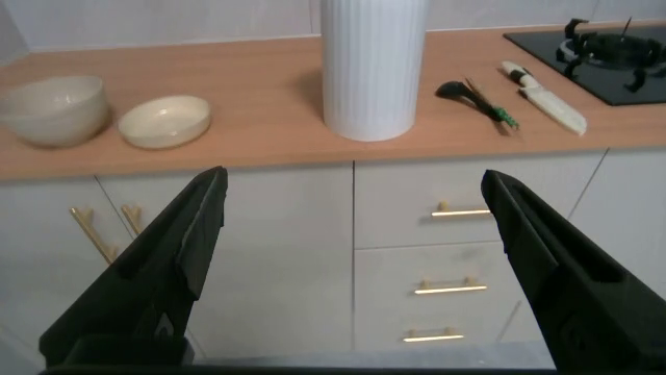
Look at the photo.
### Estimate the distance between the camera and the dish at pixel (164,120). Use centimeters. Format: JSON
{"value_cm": 52.5}

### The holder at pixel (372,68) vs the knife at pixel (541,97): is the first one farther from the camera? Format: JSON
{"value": false}

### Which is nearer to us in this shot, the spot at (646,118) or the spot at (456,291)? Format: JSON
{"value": "spot at (646,118)"}

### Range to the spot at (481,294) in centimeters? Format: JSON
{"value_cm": 71.8}

